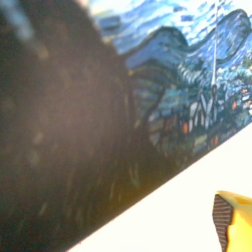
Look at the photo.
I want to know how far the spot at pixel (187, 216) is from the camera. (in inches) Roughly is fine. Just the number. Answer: 9
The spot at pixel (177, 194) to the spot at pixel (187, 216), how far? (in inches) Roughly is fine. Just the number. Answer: 2
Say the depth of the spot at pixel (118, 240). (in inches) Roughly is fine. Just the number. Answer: 6
